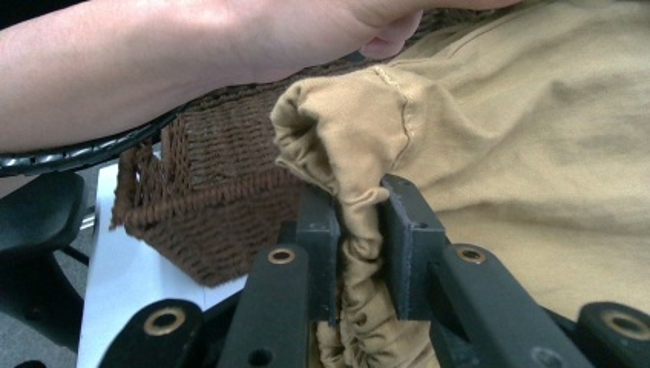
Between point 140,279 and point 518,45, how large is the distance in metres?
0.332

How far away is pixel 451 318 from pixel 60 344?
1.793 ft

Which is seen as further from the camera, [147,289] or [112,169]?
[112,169]

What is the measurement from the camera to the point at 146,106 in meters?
0.179

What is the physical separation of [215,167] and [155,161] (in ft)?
0.316

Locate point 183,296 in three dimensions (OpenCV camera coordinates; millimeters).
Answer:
(-123, 98, 288)

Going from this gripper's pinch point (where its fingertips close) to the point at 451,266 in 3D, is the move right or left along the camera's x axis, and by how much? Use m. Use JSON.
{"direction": "right", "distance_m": 0.017}

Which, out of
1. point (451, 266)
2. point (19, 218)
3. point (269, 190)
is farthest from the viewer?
point (19, 218)

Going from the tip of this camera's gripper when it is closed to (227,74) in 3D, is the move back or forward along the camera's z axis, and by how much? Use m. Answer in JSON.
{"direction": "forward", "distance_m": 0.045}

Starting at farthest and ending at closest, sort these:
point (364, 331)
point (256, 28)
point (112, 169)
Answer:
point (112, 169), point (256, 28), point (364, 331)

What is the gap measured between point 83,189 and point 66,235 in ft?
0.171

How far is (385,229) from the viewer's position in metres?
0.089

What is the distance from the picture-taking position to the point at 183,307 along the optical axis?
0.200ft

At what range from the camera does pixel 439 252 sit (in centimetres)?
7.4

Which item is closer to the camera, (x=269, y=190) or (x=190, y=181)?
(x=269, y=190)

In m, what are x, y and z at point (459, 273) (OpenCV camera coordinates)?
(0.026, 0.017, 0.064)

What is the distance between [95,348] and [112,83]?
0.752 feet

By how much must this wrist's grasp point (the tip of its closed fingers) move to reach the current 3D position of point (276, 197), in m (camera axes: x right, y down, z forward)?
(-0.040, 0.002, 0.109)

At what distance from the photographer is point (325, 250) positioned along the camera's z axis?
0.078m

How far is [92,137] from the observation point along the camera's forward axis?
0.193 m

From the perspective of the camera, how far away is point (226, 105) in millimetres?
437

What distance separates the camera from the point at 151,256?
31.7cm

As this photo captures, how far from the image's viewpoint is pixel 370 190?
0.090 meters

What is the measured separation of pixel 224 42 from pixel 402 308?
0.124 meters

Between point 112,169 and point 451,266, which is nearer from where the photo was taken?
point 451,266

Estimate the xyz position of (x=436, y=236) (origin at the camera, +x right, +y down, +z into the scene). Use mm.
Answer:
(25, 12, 74)

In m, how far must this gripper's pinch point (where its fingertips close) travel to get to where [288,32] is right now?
0.071
